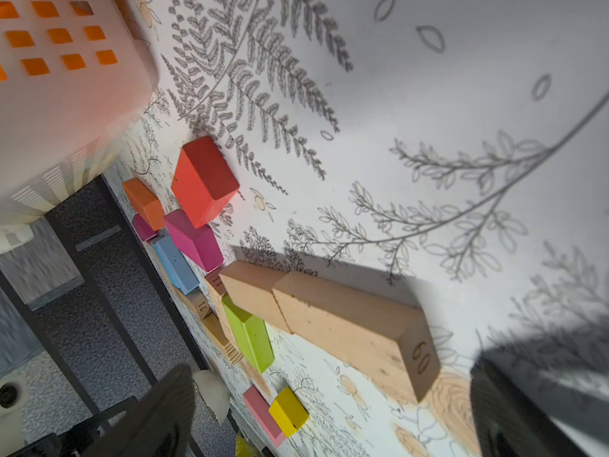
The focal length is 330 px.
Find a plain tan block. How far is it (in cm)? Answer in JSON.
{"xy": [368, 329], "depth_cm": 10.8}
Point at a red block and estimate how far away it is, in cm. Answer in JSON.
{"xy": [206, 185], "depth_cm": 15.8}
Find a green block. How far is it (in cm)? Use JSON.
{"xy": [248, 327], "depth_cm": 23.1}
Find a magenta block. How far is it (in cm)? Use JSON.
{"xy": [258, 406], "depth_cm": 37.3}
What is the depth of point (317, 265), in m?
0.144
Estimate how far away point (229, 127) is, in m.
0.147
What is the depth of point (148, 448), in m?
0.074
